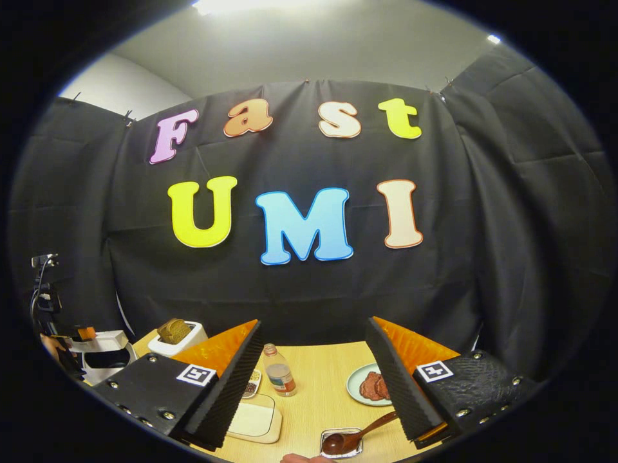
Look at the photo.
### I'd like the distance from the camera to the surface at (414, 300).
71.9 centimetres

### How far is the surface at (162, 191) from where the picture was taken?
74.1 centimetres

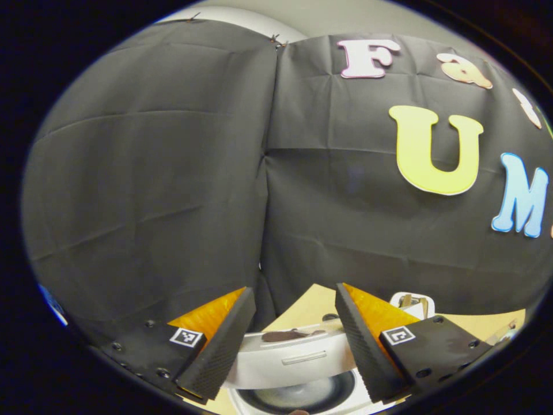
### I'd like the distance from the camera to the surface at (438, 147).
35.6 centimetres

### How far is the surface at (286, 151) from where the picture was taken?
66.7 centimetres

